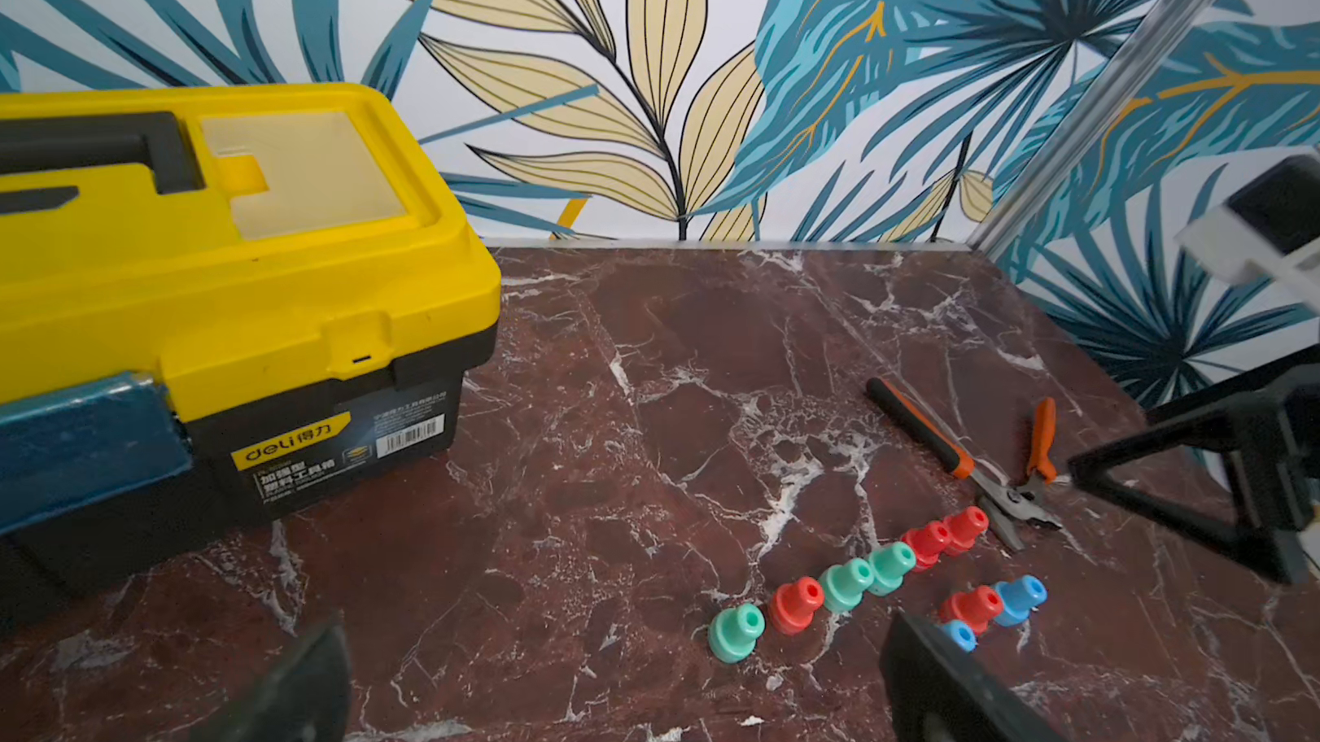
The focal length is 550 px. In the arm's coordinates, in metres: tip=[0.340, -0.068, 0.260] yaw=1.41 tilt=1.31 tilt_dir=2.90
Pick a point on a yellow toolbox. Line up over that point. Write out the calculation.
Yellow toolbox: at (176, 265)
Spot straight below the gripper: below the picture
Gap right in the picture ≈ -0.154 m
Gap up in the picture ≈ 0.132 m
Picture right, in the arm's axes = (cos(yaw), sin(yaw)) = (cos(1.41), sin(1.41)) = (0.160, 0.987)
Picture up, in the arm's axes = (-sin(yaw), cos(yaw)) = (-0.987, 0.160)
Move = gap right × picture right + gap up × picture up = -0.154 × (0.160, 0.987) + 0.132 × (-0.987, 0.160) = (-0.155, -0.131) m
Goal = tip + move = (0.340, -0.068) + (-0.155, -0.131) = (0.185, -0.199) m
Length of the move = √((-0.155)² + (-0.131)²) = 0.203 m
Lined up already (within 0.02 m)? 0.203 ≥ 0.02, so no
